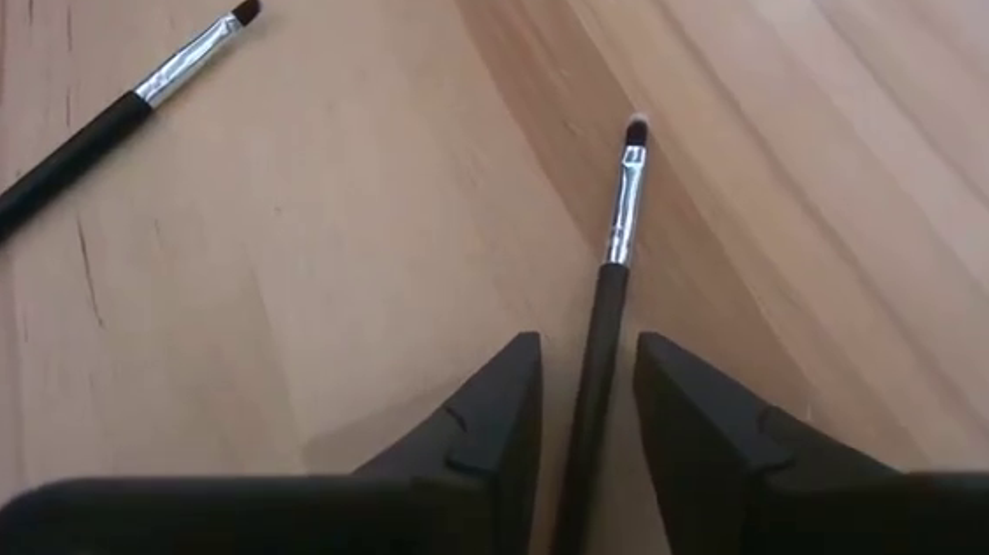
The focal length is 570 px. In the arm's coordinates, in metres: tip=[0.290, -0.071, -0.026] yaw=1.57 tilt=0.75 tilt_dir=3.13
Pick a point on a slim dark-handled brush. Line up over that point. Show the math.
Slim dark-handled brush: pixel (97, 137)
Spot straight below the gripper: (595, 359)
Error right in the picture ≈ -0.098 m
Error up in the picture ≈ 0.040 m
Picture right, in the arm's axes = (cos(yaw), sin(yaw)) = (cos(1.57), sin(1.57)) = (0.001, 1.000)
Picture up, in the arm's axes = (-sin(yaw), cos(yaw)) = (-1.000, 0.001)
Move = error right · picture right + error up · picture up = -0.098 · (0.001, 1.000) + 0.040 · (-1.000, 0.001) = (-0.040, -0.098) m
Goal = tip + move = (0.290, -0.071) + (-0.040, -0.098) = (0.250, -0.169) m
Length of the move = √((-0.040)² + (-0.098)²) = 0.106 m
Already lined up (within 0.02 m)? 0.106 ≥ 0.02, so no
